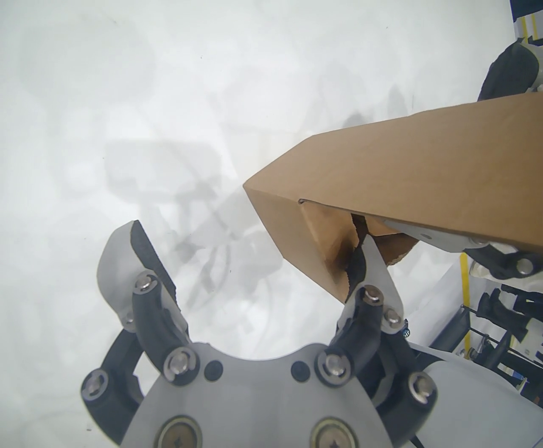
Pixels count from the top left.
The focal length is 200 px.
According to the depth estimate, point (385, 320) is 7.8 cm from the camera.
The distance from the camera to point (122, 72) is 10.9 cm.
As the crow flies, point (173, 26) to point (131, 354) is 17.5 cm.
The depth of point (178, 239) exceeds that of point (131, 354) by 6.7 cm.
